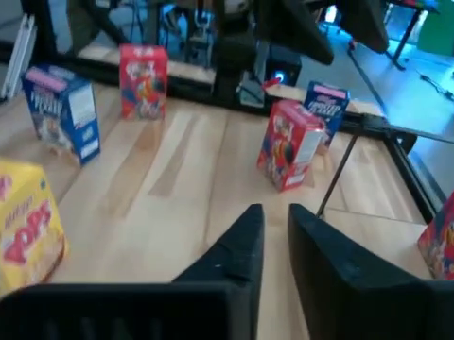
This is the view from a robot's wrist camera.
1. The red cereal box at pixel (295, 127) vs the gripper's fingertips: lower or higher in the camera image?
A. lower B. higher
B
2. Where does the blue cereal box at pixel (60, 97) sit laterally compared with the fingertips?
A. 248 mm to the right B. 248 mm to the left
B
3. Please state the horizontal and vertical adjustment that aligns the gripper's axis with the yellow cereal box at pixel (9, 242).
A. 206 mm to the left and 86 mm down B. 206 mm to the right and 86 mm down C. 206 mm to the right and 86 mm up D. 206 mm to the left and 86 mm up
A
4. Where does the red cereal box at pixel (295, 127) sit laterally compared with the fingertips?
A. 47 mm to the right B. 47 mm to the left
A
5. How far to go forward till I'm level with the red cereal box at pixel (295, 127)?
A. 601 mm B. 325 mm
B
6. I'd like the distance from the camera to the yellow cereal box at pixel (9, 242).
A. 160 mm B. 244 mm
B
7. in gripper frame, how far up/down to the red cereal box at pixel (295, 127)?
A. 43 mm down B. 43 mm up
A
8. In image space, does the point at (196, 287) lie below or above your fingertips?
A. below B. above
A
